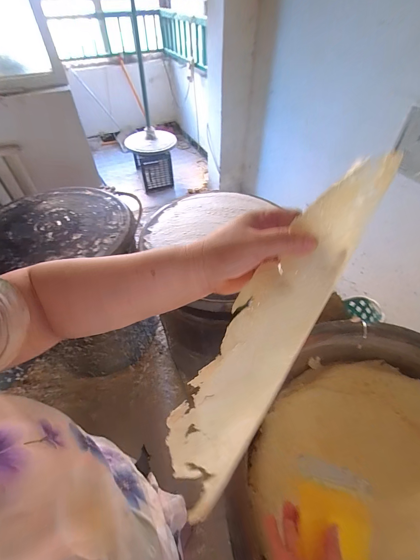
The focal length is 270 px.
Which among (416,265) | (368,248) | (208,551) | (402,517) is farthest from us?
(368,248)

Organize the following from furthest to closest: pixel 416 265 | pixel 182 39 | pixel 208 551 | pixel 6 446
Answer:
1. pixel 182 39
2. pixel 416 265
3. pixel 208 551
4. pixel 6 446

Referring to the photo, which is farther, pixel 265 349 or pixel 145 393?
pixel 145 393

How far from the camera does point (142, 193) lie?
7.921 ft

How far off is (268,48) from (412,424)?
1.512 meters

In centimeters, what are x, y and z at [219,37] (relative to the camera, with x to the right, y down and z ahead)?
(4.5, -119.0, 131.1)

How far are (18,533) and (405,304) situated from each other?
56.35 inches

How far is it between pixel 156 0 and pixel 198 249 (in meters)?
2.039

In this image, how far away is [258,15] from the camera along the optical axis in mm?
1085

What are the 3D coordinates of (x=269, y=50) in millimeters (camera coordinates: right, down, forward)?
(268, -1033, 1202)

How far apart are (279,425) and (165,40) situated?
2357 millimetres

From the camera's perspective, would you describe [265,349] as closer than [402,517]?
Yes

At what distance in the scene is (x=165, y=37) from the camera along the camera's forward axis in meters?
1.819

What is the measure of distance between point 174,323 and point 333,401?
651mm

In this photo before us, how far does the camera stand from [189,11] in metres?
1.337

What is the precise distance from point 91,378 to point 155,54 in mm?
2356

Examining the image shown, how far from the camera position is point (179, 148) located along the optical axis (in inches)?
101.59

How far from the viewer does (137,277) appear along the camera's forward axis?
0.263 m

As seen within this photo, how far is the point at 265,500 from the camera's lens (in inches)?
20.92

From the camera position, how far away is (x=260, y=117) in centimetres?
155.4

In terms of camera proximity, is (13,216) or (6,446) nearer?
(6,446)

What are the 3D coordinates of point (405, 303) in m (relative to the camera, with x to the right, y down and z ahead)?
(0.874, 0.104, 1.196)

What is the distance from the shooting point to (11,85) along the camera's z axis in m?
1.381
